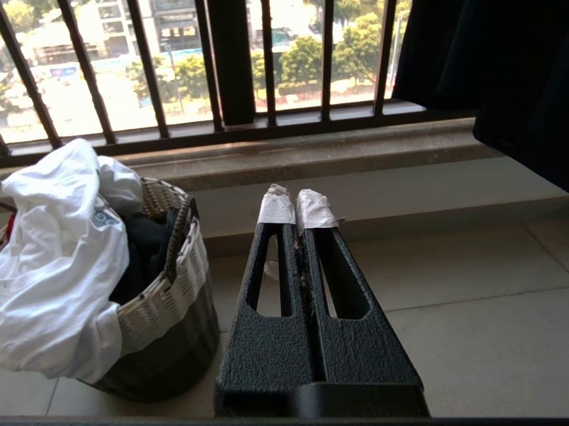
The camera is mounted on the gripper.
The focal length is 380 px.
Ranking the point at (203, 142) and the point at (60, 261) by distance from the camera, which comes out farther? The point at (203, 142)
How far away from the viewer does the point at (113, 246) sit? About 51.8 centimetres
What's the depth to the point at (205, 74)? About 83.5 centimetres
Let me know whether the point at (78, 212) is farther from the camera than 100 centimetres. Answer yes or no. No
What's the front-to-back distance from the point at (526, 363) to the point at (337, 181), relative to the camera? About 19.9 centimetres
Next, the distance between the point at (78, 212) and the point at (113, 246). About 6.8 centimetres
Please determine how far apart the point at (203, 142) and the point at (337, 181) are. About 33.2 centimetres
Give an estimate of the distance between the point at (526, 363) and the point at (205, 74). About 86.5 centimetres
